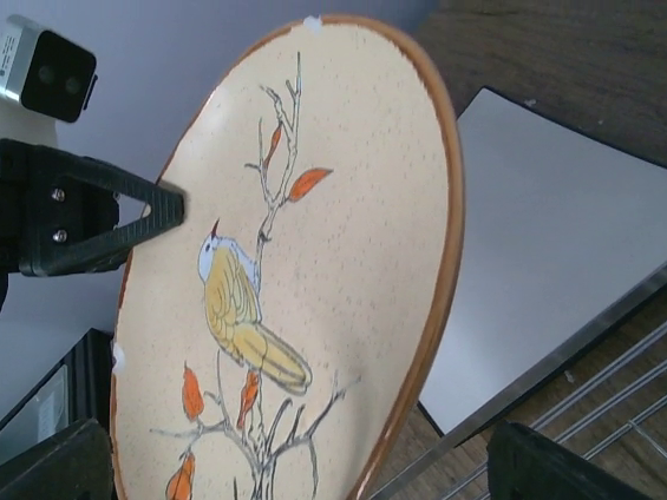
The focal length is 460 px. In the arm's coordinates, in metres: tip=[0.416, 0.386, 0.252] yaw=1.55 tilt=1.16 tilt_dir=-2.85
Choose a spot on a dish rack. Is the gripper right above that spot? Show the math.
Dish rack: at (614, 419)
Where the gripper would land: (346, 467)
Error right in the picture ~ 0.054 m
Error up in the picture ~ 0.060 m
Picture right, in the arm's axes = (cos(yaw), sin(yaw)) = (cos(1.55), sin(1.55)) = (0.021, 1.000)
Picture up, in the arm's axes = (-sin(yaw), cos(yaw)) = (-1.000, 0.021)
Move = error right * picture right + error up * picture up = 0.054 * (0.021, 1.000) + 0.060 * (-1.000, 0.021) = (-0.059, 0.055) m
New position = tip + move = (0.416, 0.386) + (-0.059, 0.055) = (0.357, 0.441) m
Length of the move = sqrt((-0.059)**2 + 0.055**2) = 0.081 m
Lined up (within 0.02 m)? 0.081 >= 0.02, so no
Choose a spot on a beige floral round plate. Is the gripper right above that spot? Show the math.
Beige floral round plate: at (283, 317)
Where the gripper would land: (346, 467)
Error right in the picture ~ -0.023 m
Error up in the picture ~ 0.052 m
Picture right, in the arm's axes = (cos(yaw), sin(yaw)) = (cos(1.55), sin(1.55)) = (0.021, 1.000)
Picture up, in the arm's axes = (-sin(yaw), cos(yaw)) = (-1.000, 0.021)
Move = error right * picture right + error up * picture up = -0.023 * (0.021, 1.000) + 0.052 * (-1.000, 0.021) = (-0.052, -0.022) m
New position = tip + move = (0.416, 0.386) + (-0.052, -0.022) = (0.364, 0.364) m
Length of the move = sqrt((-0.052)**2 + (-0.022)**2) = 0.056 m
Lined up (within 0.02 m)? 0.056 >= 0.02, so no
